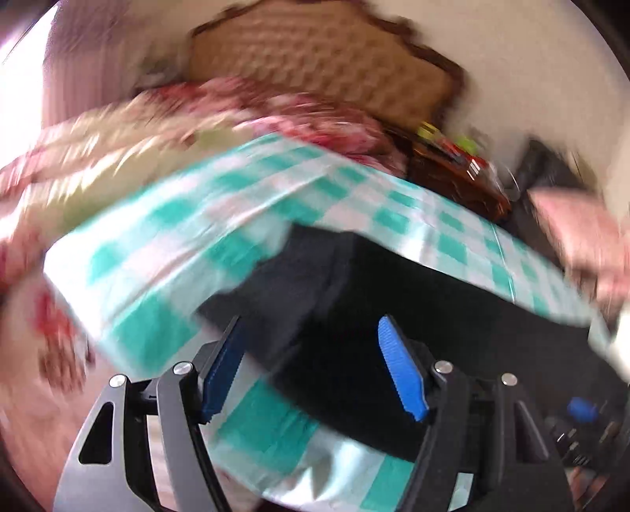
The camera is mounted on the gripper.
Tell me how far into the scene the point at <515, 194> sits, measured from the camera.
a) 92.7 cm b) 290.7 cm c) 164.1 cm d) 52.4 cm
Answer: a)
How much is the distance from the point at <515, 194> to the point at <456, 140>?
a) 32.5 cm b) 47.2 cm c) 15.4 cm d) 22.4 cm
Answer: b)
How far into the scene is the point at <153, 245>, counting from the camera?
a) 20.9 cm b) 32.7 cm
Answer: a)
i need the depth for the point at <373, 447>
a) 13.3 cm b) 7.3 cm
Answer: a)
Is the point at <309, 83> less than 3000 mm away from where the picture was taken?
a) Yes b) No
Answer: a)
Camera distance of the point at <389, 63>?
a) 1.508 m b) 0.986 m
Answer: b)
